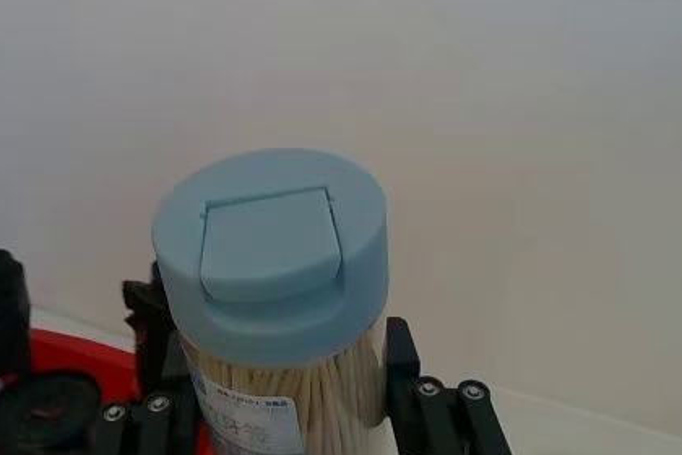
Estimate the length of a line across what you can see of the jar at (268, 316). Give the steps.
Actual size ~ 4.1 cm
Edge pixels: (176, 324), (381, 307)
Size in pixels = sqrt((381 - 176)**2 + (324 - 307)**2) = 206 px
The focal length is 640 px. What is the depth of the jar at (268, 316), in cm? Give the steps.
Distance from the camera = focal length * actual size / size in pixels = 640 * 4.1 / 206 = 12.7 cm
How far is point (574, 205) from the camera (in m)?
0.39
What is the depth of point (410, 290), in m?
0.45
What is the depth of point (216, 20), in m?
0.44
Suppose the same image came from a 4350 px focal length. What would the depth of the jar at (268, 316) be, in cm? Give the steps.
Distance from the camera = focal length * actual size / size in pixels = 4350 * 4.1 / 206 = 86.6 cm
